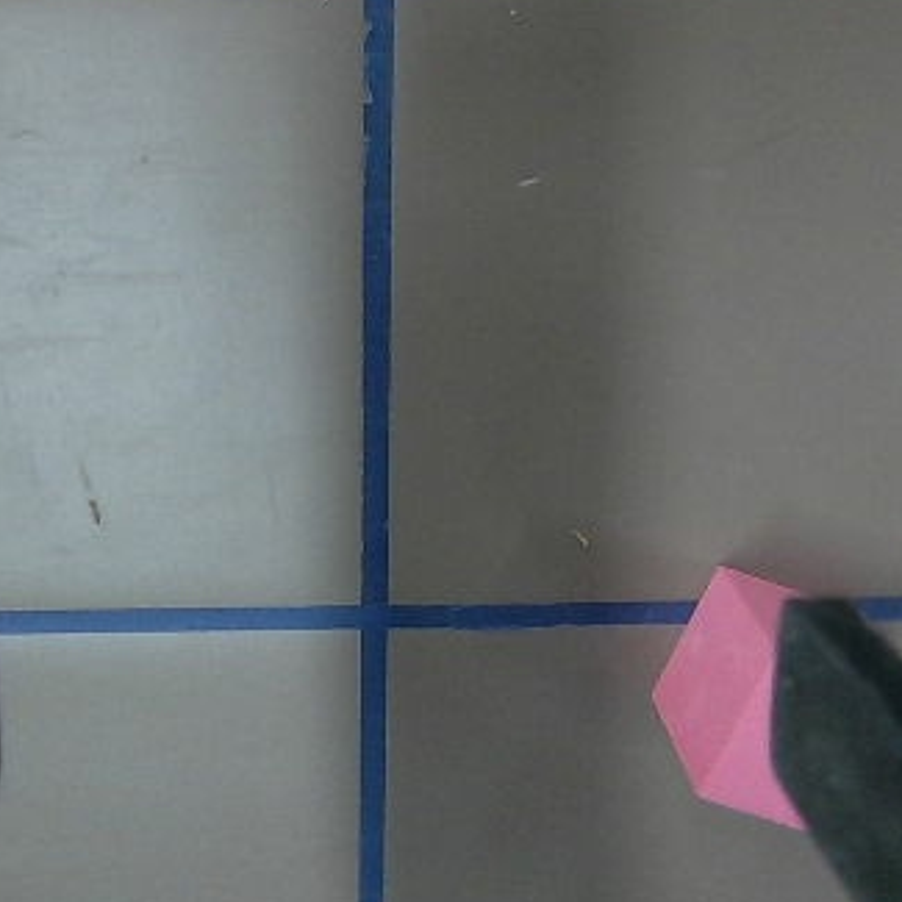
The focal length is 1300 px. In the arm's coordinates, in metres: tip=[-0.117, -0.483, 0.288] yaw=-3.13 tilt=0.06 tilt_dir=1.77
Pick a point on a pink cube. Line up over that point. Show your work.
Pink cube: pixel (714, 692)
Going straight down, the gripper lands at: (332, 206)
Error right in the image ≈ 0.128 m
Error up in the image ≈ -0.164 m
Image right, in the arm's axes = (cos(yaw), sin(yaw)) = (cos(-3.13), sin(-3.13)) = (-1.000, -0.012)
Image up, in the arm's axes = (-sin(yaw), cos(yaw)) = (0.012, -1.000)
Move = error right · image right + error up · image up = 0.128 · (-1.000, -0.012) + (-0.164) · (0.012, -1.000) = (-0.130, 0.162) m
New position = tip + move = (-0.117, -0.483) + (-0.130, 0.162) = (-0.247, -0.321) m
Distance to move = √((-0.130)² + 0.162²) = 0.208 m
Lined up before the move (within 0.02 m)? 0.208 ≥ 0.02, so no
